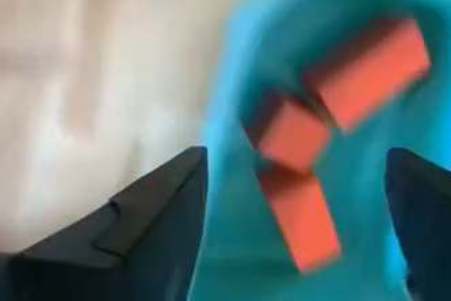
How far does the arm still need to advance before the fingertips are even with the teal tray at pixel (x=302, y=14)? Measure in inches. 5.4 inches ahead.
